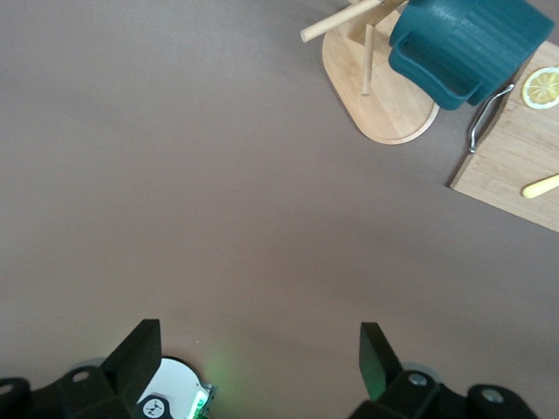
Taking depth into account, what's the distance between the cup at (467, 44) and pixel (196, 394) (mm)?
The distance is about 778 mm.
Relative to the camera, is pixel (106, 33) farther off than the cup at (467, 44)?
yes
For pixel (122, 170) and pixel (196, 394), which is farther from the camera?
That's pixel (196, 394).
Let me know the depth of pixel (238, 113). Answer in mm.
I'd estimate 549 mm.
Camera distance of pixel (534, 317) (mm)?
650 mm.
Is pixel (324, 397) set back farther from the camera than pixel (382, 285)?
yes
